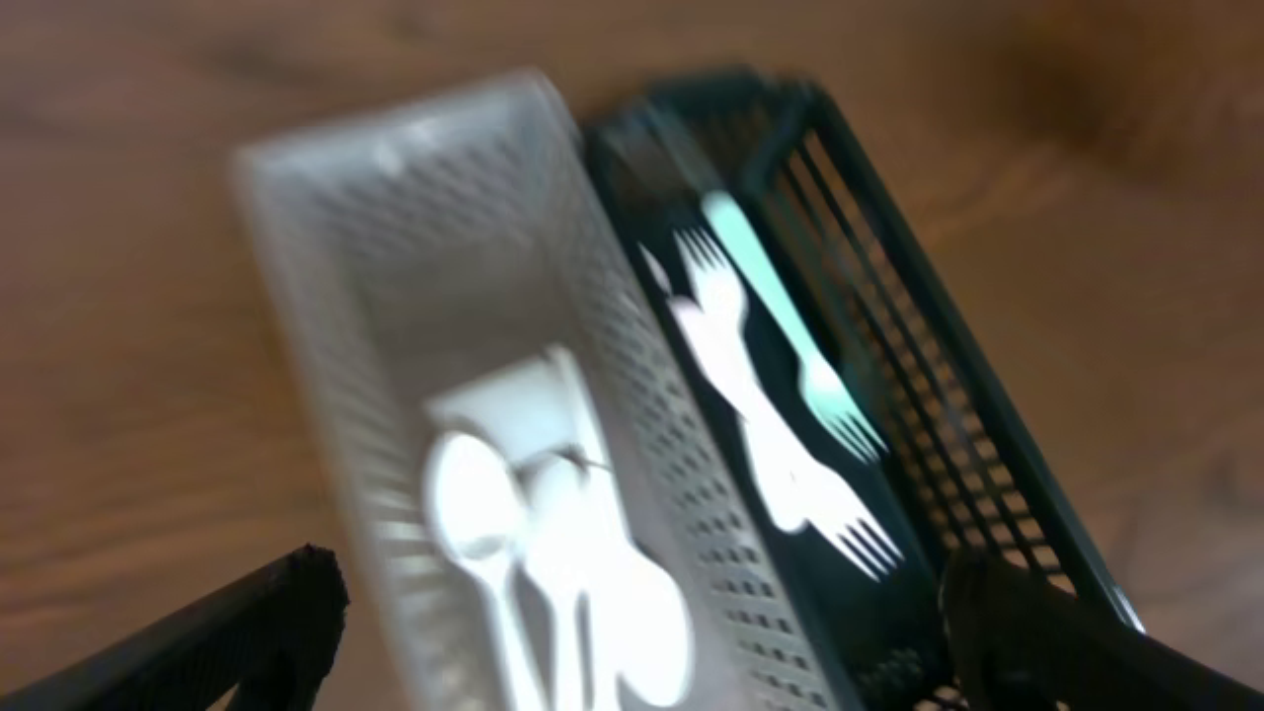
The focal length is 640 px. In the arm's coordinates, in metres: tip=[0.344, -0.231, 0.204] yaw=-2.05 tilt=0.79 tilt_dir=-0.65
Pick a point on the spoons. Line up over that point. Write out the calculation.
Spoons: at (557, 538)
Spot straight below the gripper: (553, 573)
Error right in the picture ≈ 0.001 m
Error up in the picture ≈ 0.015 m
Picture right, in the arm's axes = (cos(yaw), sin(yaw)) = (cos(-2.05), sin(-2.05)) = (-0.461, -0.887)
Picture up, in the arm's axes = (-sin(yaw), cos(yaw)) = (0.887, -0.461)
Move = error right * picture right + error up * picture up = 0.001 * (-0.461, -0.887) + 0.015 * (0.887, -0.461) = (0.013, -0.008) m
Target = tip + move = (0.344, -0.231) + (0.013, -0.008) = (0.357, -0.239) m
Distance to move = sqrt(0.013^2 + (-0.008)^2) = 0.015 m
Already lined up (within 0.02 m)? 0.015 < 0.02, so yes
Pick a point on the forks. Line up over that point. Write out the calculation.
Forks: at (792, 445)
Spot straight below the gripper: (553, 573)
Error right in the picture ≈ 0.113 m
Error up in the picture ≈ 0.061 m
Picture right, in the arm's axes = (cos(yaw), sin(yaw)) = (cos(-2.05), sin(-2.05)) = (-0.461, -0.887)
Picture up, in the arm's axes = (-sin(yaw), cos(yaw)) = (0.887, -0.461)
Move = error right * picture right + error up * picture up = 0.113 * (-0.461, -0.887) + 0.061 * (0.887, -0.461) = (0.002, -0.128) m
Target = tip + move = (0.344, -0.231) + (0.002, -0.128) = (0.346, -0.359) m
Distance to move = sqrt(0.002^2 + (-0.128)^2) = 0.128 m
Already lined up (within 0.02 m)? 0.128 >= 0.02, so no
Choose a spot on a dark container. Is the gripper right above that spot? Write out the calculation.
Dark container: at (929, 395)
Spot straight below the gripper: (553, 573)
Error right in the picture ≈ 0.161 m
Error up in the picture ≈ 0.078 m
Picture right, in the arm's axes = (cos(yaw), sin(yaw)) = (cos(-2.05), sin(-2.05)) = (-0.461, -0.887)
Picture up, in the arm's axes = (-sin(yaw), cos(yaw)) = (0.887, -0.461)
Move = error right * picture right + error up * picture up = 0.161 * (-0.461, -0.887) + 0.078 * (0.887, -0.461) = (-0.005, -0.179) m
Target = tip + move = (0.344, -0.231) + (-0.005, -0.179) = (0.339, -0.410) m
Distance to move = sqrt((-0.005)^2 + (-0.179)^2) = 0.179 m
Lined up (within 0.02 m)? 0.179 >= 0.02, so no
